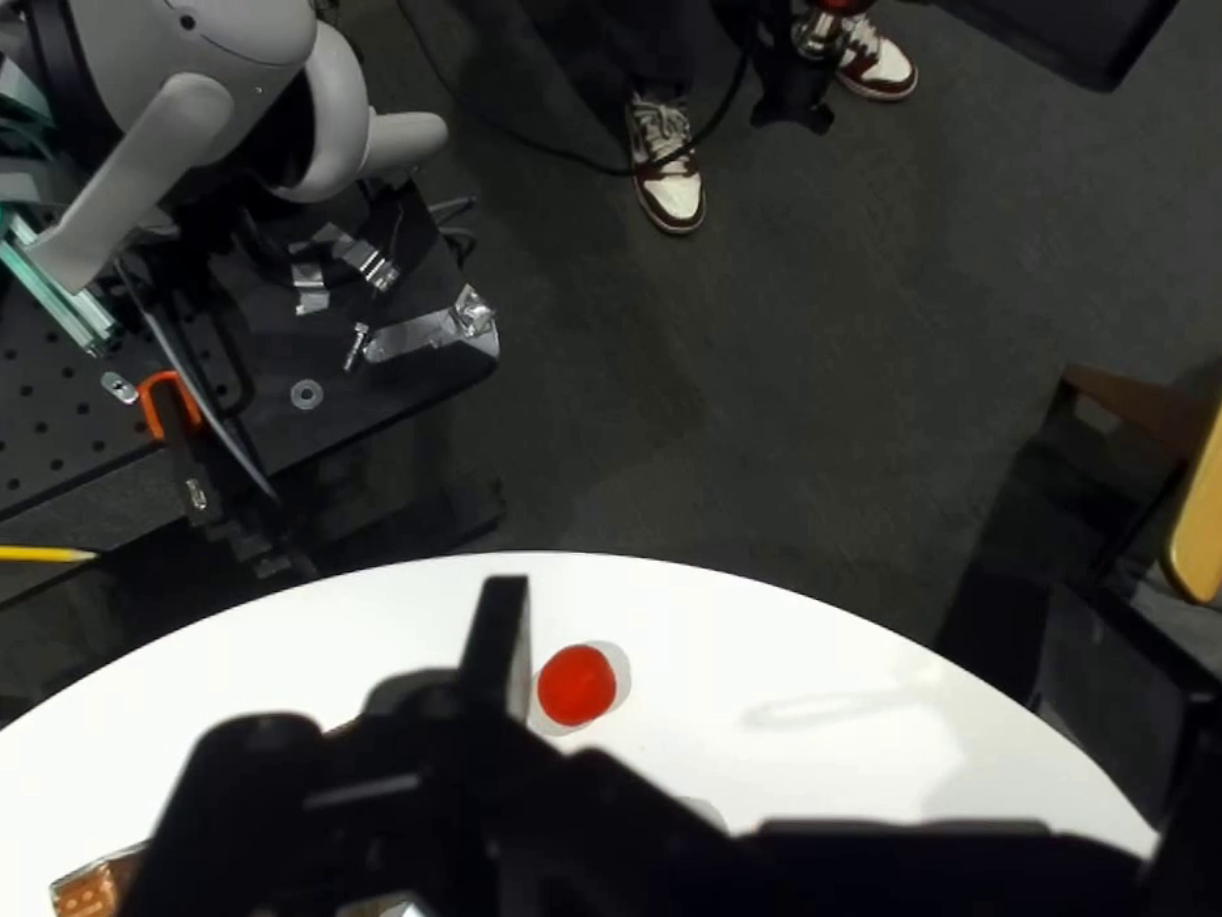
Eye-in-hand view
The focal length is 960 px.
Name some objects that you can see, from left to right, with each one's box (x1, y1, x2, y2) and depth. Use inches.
1. red ball: [537, 645, 617, 727]; 21.9 in
2. white brown sneaker: [626, 92, 706, 234]; 56.2 in
3. white brown sneaker: [837, 14, 918, 101]; 59.3 in

